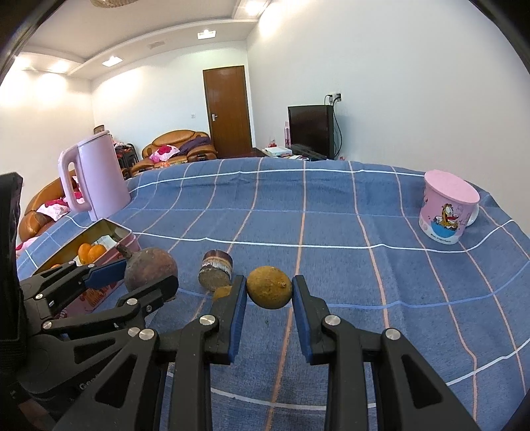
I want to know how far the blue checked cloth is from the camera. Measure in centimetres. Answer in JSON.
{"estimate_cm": 28.9}
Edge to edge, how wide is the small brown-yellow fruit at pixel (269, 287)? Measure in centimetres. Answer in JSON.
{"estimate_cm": 2.5}
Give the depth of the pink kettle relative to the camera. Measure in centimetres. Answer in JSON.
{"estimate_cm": 36.2}
